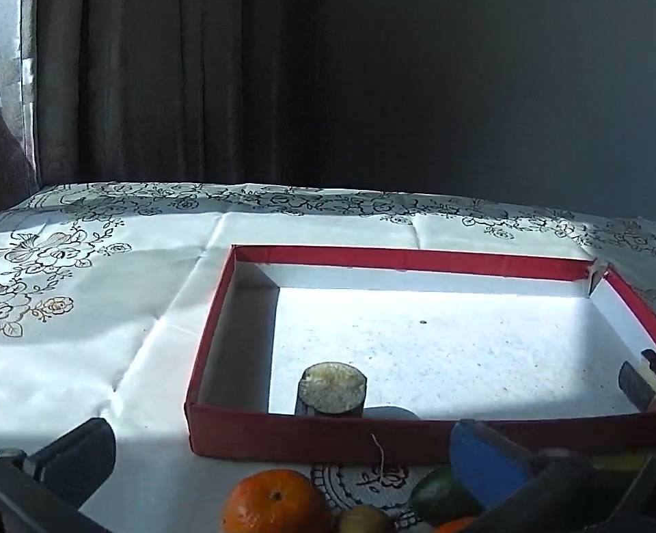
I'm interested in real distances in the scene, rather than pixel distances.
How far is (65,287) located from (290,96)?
0.995 meters

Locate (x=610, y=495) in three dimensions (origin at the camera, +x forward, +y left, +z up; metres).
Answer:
(0.082, -0.057, -0.044)

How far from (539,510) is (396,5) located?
133.6 cm

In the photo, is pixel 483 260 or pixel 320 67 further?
pixel 320 67

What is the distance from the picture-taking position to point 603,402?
0.962 feet

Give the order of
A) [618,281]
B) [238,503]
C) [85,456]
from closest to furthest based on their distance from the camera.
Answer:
[85,456] < [238,503] < [618,281]

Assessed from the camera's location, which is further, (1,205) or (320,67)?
(320,67)

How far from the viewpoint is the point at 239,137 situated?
1023 millimetres

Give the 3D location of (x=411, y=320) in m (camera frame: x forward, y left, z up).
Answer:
(0.367, -0.061, -0.038)

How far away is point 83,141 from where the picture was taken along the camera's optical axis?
2.310 ft

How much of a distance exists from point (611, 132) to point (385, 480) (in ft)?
3.994

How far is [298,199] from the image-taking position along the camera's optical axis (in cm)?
61.1

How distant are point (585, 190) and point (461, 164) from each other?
340 millimetres

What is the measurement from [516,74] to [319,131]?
1.812ft

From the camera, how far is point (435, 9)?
1165 millimetres

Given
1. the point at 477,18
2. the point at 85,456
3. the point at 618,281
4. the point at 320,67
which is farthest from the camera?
the point at 320,67

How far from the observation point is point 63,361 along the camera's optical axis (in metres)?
0.293

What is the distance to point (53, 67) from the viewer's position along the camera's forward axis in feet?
2.021

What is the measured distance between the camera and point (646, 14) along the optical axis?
3.250ft

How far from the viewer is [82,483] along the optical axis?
0.109m

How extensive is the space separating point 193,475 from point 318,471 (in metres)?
0.061

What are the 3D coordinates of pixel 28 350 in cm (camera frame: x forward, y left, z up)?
(29.9, 20.2, -5.5)

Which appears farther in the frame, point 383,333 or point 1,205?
point 1,205
